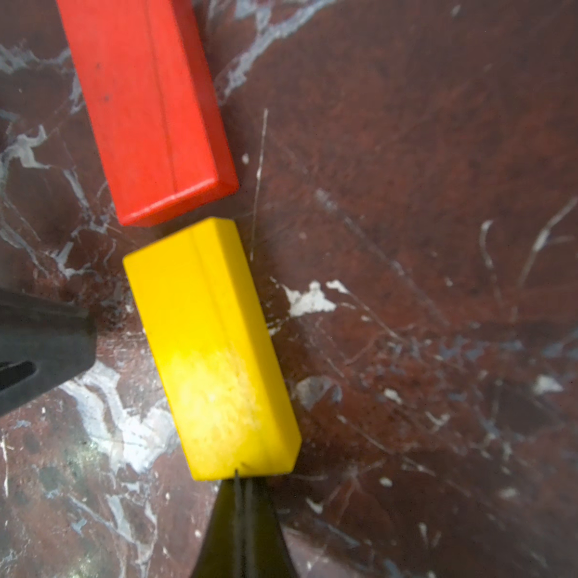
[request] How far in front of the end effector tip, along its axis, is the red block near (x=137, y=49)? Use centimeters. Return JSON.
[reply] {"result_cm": 2.7}
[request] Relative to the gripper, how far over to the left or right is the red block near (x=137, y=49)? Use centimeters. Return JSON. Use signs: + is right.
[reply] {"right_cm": -2.5}
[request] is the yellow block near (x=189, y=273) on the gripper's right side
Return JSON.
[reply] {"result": false}
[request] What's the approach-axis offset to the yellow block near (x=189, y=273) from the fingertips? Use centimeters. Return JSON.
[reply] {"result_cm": 0.9}
